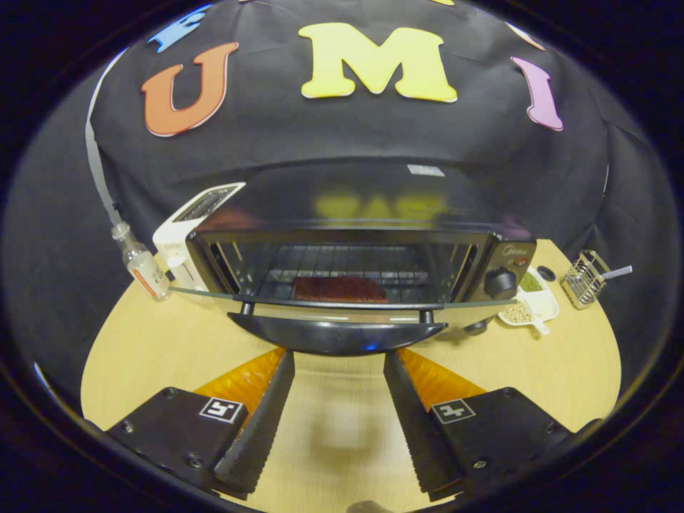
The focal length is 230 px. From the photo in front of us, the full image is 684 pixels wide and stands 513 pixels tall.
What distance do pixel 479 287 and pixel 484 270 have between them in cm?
2.5

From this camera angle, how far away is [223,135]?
40.8cm

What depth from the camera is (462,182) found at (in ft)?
0.880

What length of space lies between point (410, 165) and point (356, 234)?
240mm

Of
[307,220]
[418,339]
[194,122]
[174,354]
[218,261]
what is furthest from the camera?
[194,122]

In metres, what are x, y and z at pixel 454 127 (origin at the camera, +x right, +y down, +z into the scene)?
(0.259, -0.345, 0.402)

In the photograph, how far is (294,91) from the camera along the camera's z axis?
36.3 cm

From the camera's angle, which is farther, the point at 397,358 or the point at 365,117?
the point at 365,117

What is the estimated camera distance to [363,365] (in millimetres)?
260

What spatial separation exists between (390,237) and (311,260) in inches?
8.45

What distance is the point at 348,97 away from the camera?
1.241 feet

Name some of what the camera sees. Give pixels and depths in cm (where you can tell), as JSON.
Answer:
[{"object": "black toaster oven", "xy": [486, 249], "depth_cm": 17.1}, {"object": "wire holder", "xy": [583, 278]}, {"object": "white pop-up toaster", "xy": [187, 231]}, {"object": "small clear bottle", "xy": [141, 266]}]

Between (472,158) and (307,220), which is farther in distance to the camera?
(472,158)

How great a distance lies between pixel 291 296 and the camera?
0.294m

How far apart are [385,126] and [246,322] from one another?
1.632 feet

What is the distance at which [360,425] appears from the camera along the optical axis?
0.605 ft

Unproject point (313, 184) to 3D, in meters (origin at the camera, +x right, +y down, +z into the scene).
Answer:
(-0.035, -0.100, 0.265)

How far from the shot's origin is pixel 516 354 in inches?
9.23
